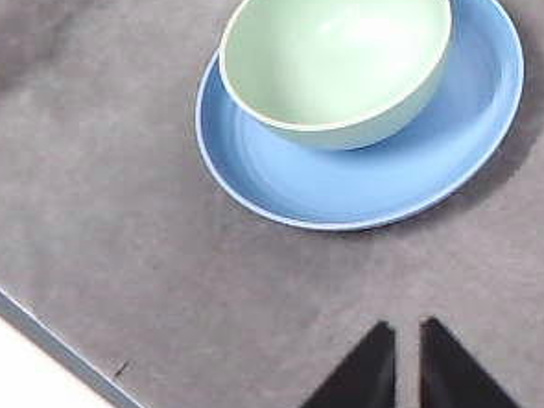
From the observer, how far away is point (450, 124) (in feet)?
1.548

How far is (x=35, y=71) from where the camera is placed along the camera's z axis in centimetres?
61.3

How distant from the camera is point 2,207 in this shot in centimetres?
55.6

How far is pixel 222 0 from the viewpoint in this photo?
59.4cm

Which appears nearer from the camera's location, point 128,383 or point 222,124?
point 128,383

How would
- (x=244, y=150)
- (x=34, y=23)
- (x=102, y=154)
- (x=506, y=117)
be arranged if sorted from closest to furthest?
(x=506, y=117) → (x=244, y=150) → (x=102, y=154) → (x=34, y=23)

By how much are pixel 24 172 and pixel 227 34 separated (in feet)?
0.563

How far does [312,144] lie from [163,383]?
0.147m

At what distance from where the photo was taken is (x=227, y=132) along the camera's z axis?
510 millimetres

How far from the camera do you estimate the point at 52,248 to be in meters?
0.528

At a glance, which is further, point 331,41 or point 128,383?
point 331,41

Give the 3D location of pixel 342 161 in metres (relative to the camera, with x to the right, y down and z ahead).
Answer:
(0.040, -0.025, 0.483)

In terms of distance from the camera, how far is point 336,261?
1.510 feet

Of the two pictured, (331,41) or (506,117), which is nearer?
(506,117)

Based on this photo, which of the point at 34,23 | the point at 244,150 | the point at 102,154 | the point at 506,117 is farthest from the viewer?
the point at 34,23

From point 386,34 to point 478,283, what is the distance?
0.171m

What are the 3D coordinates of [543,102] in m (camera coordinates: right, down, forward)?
(0.157, -0.059, 0.466)

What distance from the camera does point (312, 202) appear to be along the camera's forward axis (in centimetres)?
47.7

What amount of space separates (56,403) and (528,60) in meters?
0.328

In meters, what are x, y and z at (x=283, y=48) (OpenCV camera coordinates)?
(0.006, -0.096, 0.514)

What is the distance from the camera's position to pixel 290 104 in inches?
19.73

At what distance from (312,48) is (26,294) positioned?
8.71 inches

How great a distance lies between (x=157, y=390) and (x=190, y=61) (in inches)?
8.86
